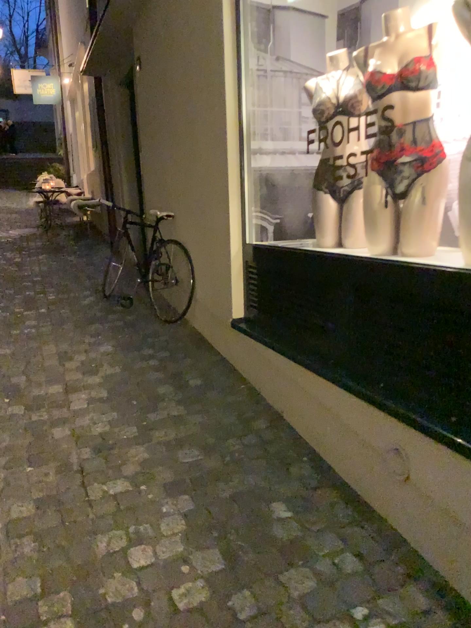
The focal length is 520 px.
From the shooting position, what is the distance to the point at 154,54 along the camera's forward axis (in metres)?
4.47

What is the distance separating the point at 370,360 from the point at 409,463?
16.5 inches

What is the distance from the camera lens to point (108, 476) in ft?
7.16

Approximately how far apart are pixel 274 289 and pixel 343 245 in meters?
0.42

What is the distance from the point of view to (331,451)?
2.18 m

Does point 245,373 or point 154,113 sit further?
point 154,113

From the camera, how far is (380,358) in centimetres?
192

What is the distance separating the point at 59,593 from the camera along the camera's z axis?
1.60m

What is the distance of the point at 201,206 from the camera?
11.5 ft

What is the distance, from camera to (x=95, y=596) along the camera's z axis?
5.25 feet

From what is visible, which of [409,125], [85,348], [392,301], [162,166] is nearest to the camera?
[392,301]

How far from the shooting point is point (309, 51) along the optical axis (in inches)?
120

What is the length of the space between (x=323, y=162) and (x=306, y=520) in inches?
65.9

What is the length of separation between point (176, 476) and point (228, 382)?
924mm

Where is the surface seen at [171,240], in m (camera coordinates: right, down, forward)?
(-0.53, -0.56, 4.35)

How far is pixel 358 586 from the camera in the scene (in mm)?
1590

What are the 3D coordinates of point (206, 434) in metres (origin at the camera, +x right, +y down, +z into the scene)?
(-0.14, 0.61, 2.49)

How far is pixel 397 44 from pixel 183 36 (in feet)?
6.82

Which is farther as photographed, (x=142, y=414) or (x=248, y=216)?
(x=248, y=216)

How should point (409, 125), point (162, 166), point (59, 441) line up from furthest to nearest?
point (162, 166) → point (59, 441) → point (409, 125)

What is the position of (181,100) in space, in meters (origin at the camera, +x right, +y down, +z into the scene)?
(-0.39, -1.51, 3.79)

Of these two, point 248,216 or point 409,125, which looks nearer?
point 409,125

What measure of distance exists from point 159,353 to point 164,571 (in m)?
1.96
